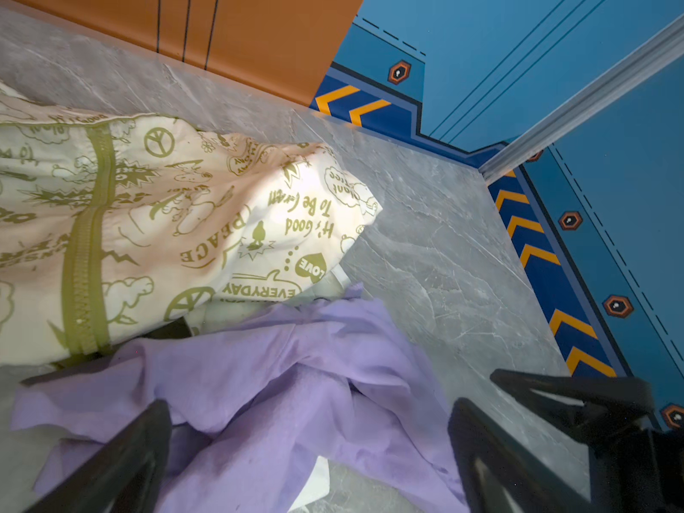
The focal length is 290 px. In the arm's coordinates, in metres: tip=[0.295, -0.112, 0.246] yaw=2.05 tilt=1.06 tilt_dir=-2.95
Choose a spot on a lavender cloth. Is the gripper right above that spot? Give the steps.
Lavender cloth: at (256, 381)
Going straight down, the gripper lands at: (228, 424)
Gap right in the image ≈ 0.012 m
Gap up in the image ≈ 0.022 m
Image right, in the arm's axes = (cos(yaw), sin(yaw)) = (cos(2.05), sin(2.05)) = (-0.461, 0.887)
Image up, in the arm's axes = (-sin(yaw), cos(yaw)) = (-0.887, -0.461)
Move = gap right × image right + gap up × image up = 0.012 × (-0.461, 0.887) + 0.022 × (-0.887, -0.461) = (-0.025, 0.001) m
Goal = tip + move = (0.295, -0.112) + (-0.025, 0.001) = (0.270, -0.111) m
Length of the move = √((-0.025)² + 0.001²) = 0.025 m
Lined up (within 0.02 m)? 0.025 ≥ 0.02, so no
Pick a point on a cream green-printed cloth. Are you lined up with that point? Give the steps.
Cream green-printed cloth: at (88, 221)
Going straight down, the gripper lands at: (228, 424)
Gap right in the image ≈ -0.107 m
Gap up in the image ≈ 0.106 m
Image right, in the arm's axes = (cos(yaw), sin(yaw)) = (cos(2.05), sin(2.05)) = (-0.461, 0.887)
Image up, in the arm's axes = (-sin(yaw), cos(yaw)) = (-0.887, -0.461)
Move = gap right × image right + gap up × image up = -0.107 × (-0.461, 0.887) + 0.106 × (-0.887, -0.461) = (-0.045, -0.144) m
Goal = tip + move = (0.295, -0.112) + (-0.045, -0.144) = (0.250, -0.256) m
Length of the move = √((-0.045)² + (-0.144)²) = 0.151 m
Lined up (within 0.02 m)? 0.151 ≥ 0.02, so no
